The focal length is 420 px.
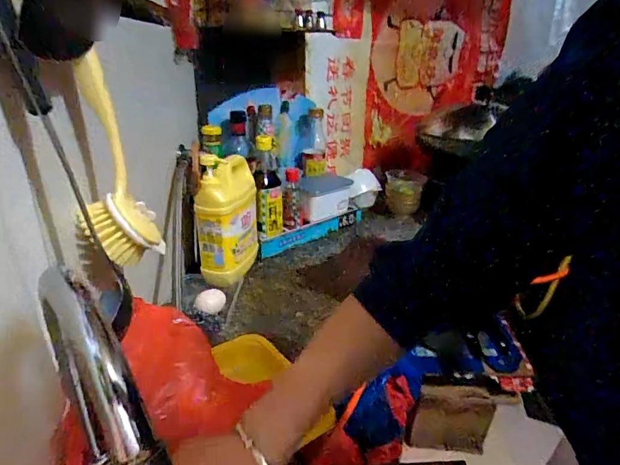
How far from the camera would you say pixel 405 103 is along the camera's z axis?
4.446 feet

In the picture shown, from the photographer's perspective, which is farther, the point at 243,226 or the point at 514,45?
the point at 514,45

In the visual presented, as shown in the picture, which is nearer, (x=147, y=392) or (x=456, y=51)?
(x=147, y=392)

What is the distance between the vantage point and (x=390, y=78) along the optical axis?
1.261m

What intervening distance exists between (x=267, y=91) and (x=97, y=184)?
24.80 inches

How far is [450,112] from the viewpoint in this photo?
3.925 feet

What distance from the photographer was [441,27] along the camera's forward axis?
1.312 metres

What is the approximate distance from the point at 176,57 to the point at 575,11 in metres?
1.783

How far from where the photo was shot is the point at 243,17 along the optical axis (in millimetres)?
820

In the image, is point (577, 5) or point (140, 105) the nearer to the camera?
point (140, 105)

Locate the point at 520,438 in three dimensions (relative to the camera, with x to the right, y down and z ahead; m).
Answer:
(0.434, 0.427, 0.860)

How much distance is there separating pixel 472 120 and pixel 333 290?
2.208ft

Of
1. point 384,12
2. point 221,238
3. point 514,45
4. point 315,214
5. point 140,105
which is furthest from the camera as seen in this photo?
point 514,45

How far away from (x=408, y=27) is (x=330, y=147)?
42.5 centimetres

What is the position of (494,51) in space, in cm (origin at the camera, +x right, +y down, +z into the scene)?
(69.4, -68.0, 156.7)

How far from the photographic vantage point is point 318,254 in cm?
92.4

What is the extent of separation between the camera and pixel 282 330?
2.243ft

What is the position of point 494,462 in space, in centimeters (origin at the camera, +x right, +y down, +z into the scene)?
(37.9, 47.2, 85.5)

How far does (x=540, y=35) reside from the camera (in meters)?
1.710

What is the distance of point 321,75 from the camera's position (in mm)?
1085

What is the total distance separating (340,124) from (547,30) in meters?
1.162

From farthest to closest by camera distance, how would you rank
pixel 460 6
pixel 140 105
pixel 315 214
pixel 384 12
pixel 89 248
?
1. pixel 460 6
2. pixel 384 12
3. pixel 315 214
4. pixel 140 105
5. pixel 89 248

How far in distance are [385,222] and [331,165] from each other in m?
0.264
